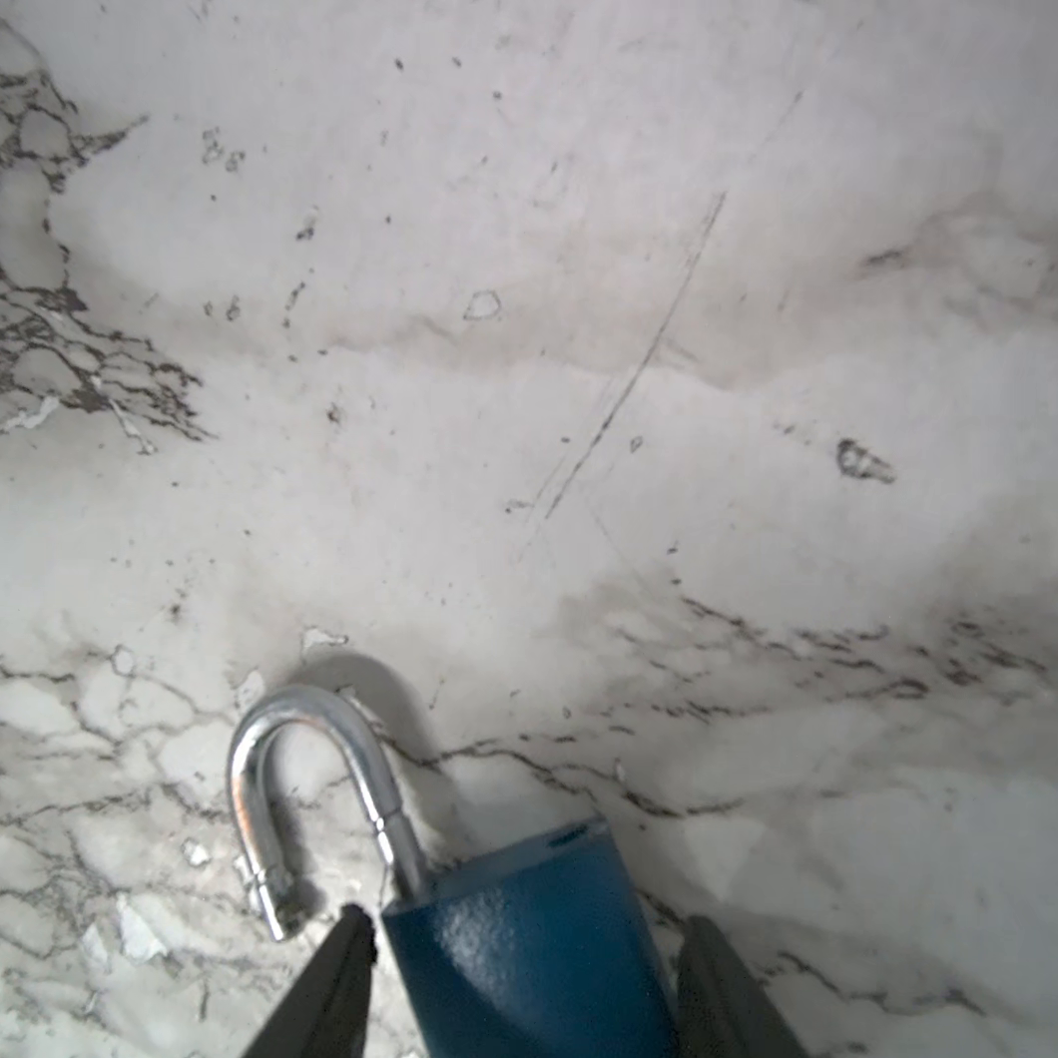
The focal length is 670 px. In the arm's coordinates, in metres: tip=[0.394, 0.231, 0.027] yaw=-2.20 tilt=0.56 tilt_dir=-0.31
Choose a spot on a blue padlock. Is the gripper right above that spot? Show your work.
Blue padlock: pixel (533, 1006)
Where the gripper would land: (521, 957)
Offset right in the image ≈ 0.002 m
Offset up in the image ≈ -0.006 m
Image right, in the arm's axes = (cos(yaw), sin(yaw)) = (cos(-2.20), sin(-2.20)) = (-0.589, -0.808)
Image up, in the arm's axes = (-sin(yaw), cos(yaw)) = (0.808, -0.589)
Move = offset right * image right + offset up * image up = 0.002 * (-0.589, -0.808) + (-0.006) * (0.808, -0.589) = (-0.006, 0.002) m
New position = tip + move = (0.394, 0.231) + (-0.006, 0.002) = (0.388, 0.233) m
Length of the move = sqrt((-0.006)^2 + 0.002^2) = 0.006 m
Lined up (within 0.02 m)? 0.006 < 0.02, so yes
